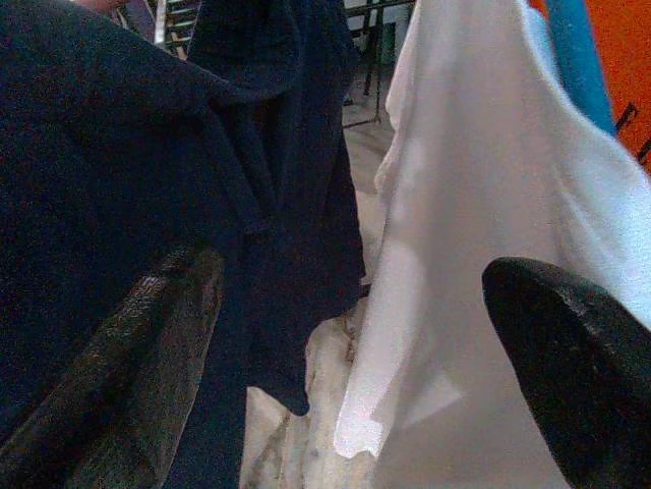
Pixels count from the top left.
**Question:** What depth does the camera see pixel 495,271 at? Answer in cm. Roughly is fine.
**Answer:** 9 centimetres

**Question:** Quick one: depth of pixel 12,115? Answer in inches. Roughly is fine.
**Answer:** 4 inches

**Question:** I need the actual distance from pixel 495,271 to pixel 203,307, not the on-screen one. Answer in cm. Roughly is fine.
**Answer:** 6 centimetres

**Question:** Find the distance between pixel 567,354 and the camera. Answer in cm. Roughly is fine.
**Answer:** 7 centimetres

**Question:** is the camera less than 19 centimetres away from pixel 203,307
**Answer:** Yes

